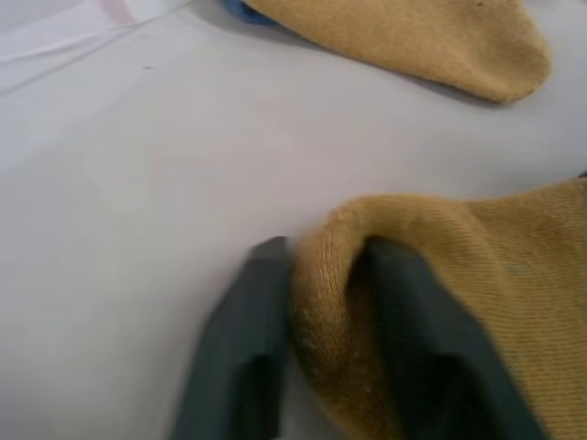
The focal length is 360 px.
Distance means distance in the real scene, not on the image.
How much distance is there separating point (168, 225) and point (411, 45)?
14.2 centimetres

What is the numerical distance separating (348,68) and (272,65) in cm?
3.6

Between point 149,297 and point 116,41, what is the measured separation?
125 mm

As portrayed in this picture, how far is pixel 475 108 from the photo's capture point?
0.168 m

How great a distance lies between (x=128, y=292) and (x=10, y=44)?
12.8cm

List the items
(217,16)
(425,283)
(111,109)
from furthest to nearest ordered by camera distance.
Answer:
(217,16), (111,109), (425,283)

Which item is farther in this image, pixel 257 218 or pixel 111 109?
pixel 111 109

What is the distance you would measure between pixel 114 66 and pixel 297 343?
0.136 meters

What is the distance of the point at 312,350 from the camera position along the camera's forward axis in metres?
0.075

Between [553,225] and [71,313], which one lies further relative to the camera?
[553,225]

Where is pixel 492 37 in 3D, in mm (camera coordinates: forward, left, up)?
(176, -96, 91)

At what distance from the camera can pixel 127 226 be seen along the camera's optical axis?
0.102 meters

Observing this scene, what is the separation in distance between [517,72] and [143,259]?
186 mm

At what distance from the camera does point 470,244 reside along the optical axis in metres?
0.096

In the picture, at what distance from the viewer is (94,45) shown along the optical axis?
6.01 inches

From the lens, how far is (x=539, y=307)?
9.5cm

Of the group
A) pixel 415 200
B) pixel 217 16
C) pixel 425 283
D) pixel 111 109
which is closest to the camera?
pixel 425 283

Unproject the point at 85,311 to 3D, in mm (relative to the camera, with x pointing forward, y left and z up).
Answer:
(87, 51, -22)

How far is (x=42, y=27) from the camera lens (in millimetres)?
155

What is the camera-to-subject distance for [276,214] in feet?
0.368

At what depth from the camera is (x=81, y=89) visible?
136mm

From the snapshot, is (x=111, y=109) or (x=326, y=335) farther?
(x=111, y=109)

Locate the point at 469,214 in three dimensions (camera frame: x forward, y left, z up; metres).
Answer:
(0.108, -0.052, 0.002)
